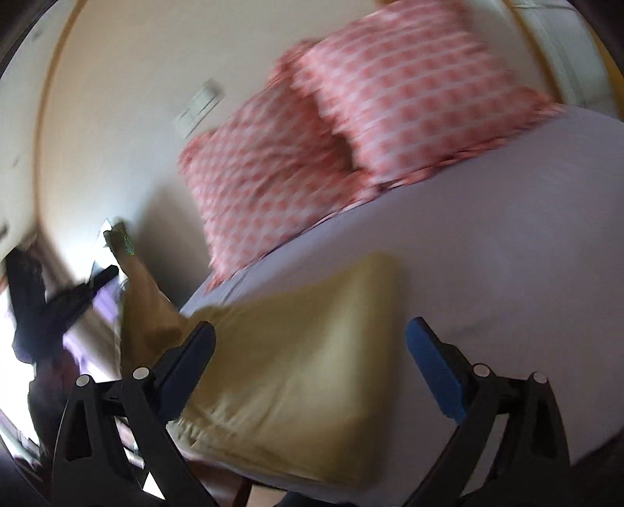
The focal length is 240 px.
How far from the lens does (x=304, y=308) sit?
0.835 ft

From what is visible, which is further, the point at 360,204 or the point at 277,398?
the point at 360,204

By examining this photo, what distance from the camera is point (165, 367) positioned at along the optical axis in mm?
70

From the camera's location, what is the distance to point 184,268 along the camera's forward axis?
3.274 feet

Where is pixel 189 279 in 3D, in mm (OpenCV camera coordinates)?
(-588, 115, 1039)

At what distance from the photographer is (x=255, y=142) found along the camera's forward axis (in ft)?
1.704

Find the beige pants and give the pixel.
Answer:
(296, 370)

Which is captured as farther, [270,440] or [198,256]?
[198,256]

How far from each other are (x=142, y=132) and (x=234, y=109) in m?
0.430

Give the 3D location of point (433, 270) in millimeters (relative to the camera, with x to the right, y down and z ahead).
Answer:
(107, 13, 193)

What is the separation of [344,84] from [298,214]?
0.284 meters

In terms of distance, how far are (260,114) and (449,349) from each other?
1.913ft

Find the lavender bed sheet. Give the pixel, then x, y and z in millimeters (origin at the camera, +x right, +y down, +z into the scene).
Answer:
(507, 241), at (167, -11, 155)

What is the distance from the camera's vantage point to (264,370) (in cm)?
21.5

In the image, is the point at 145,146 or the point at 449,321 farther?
the point at 145,146

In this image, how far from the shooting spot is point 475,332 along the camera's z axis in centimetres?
12.4

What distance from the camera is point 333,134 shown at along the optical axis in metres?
0.518

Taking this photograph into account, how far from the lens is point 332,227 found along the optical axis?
43.5 centimetres

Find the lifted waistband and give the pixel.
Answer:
(124,249)

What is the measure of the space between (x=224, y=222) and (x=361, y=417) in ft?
1.812

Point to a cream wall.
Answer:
[117, 117]
